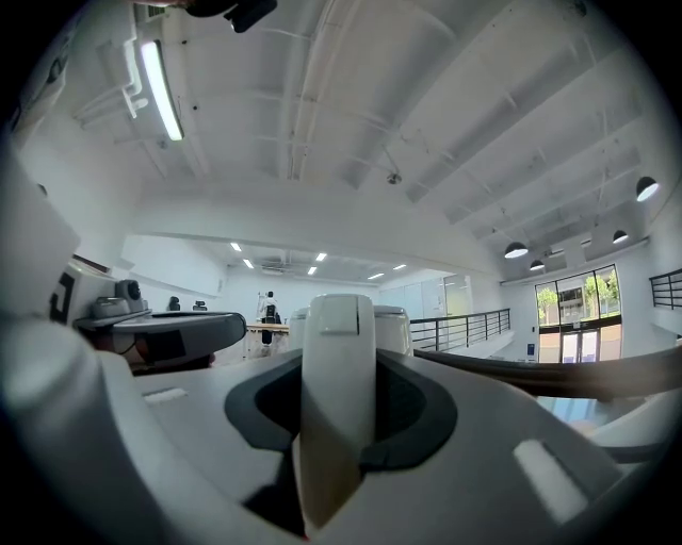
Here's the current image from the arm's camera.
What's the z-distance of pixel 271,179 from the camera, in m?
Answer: 2.351 m.
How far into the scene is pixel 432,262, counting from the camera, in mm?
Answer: 3240 mm.
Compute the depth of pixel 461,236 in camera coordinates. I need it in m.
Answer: 3.852 m.
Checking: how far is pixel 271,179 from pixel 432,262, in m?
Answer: 3.540 m.
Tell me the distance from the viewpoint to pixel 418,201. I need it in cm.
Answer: 317.6 cm.
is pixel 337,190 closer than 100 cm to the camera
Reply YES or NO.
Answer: NO.
